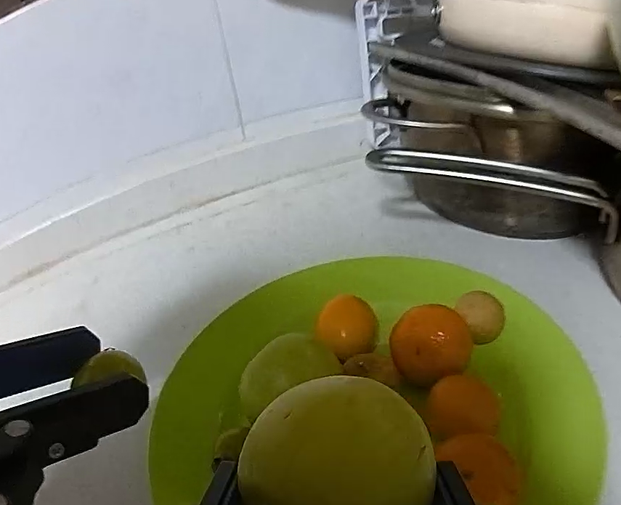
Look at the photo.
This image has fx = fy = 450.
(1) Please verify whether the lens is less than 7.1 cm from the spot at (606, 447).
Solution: No
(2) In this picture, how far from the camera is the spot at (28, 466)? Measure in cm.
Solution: Approx. 8.7 cm
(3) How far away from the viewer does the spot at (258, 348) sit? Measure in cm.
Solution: Approx. 24.7 cm
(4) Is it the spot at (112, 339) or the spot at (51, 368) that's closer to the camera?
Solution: The spot at (51, 368)
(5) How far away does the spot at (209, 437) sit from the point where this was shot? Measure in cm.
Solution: Approx. 20.1 cm
